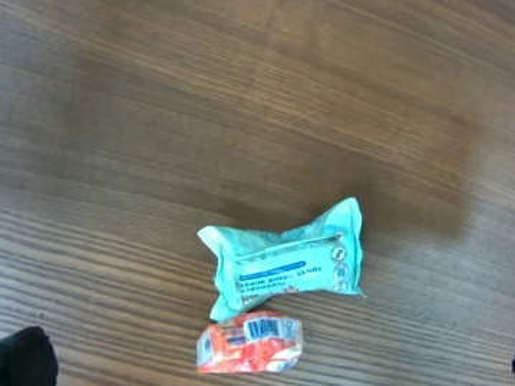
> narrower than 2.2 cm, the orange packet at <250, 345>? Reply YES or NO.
NO.
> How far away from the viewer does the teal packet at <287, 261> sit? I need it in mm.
332 mm.
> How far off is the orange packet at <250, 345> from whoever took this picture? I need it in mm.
329 mm.
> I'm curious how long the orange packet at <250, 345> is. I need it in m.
0.076 m.
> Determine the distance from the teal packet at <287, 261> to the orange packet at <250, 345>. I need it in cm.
6.4 cm.
